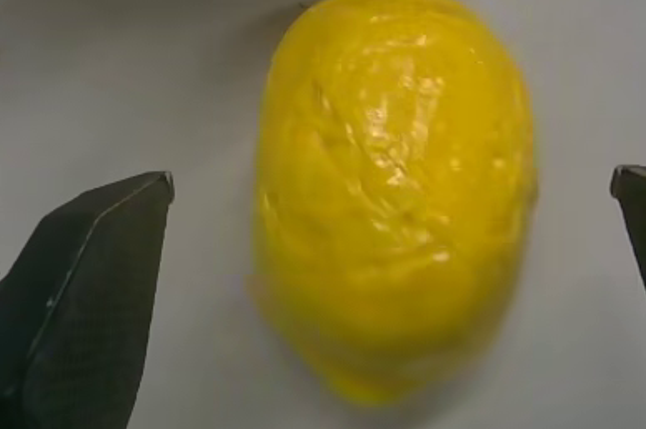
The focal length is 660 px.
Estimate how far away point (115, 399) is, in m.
0.075
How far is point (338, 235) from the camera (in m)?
0.093
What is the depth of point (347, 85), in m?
0.099
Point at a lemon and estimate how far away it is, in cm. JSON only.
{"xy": [395, 183], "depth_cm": 9.2}
